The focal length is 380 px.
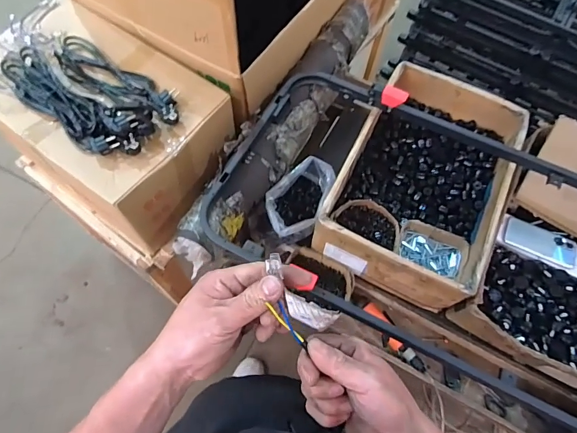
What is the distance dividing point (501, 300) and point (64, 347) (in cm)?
154.6

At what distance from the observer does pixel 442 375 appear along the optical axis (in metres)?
0.86

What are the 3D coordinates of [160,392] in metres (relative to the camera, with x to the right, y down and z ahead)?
(-0.119, 0.164, 0.355)

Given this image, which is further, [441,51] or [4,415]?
[441,51]

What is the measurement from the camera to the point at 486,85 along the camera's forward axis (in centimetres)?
180.0

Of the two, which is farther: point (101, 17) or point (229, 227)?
point (101, 17)

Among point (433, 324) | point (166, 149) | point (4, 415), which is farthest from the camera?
point (4, 415)

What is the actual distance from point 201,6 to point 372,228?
58.4 cm

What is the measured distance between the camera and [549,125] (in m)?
0.94

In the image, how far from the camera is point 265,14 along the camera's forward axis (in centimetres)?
107.0

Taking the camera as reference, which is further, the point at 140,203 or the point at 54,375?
the point at 54,375

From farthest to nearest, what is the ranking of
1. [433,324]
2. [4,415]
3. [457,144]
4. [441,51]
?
[441,51]
[4,415]
[457,144]
[433,324]

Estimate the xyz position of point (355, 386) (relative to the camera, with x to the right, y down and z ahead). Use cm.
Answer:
(6.2, 15.7, 35.3)

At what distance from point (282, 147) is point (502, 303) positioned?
0.59 metres

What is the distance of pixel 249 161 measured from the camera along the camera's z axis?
81.2 centimetres

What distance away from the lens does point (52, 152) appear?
73.8 centimetres

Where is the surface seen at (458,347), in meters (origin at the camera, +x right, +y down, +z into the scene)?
(0.400, 0.307, 0.891)

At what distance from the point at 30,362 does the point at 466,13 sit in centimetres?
216.8

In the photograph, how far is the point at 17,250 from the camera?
1596 mm

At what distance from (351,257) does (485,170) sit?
435mm

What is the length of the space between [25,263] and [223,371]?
93.4 cm

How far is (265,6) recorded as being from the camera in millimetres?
1053

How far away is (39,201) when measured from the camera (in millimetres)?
1640
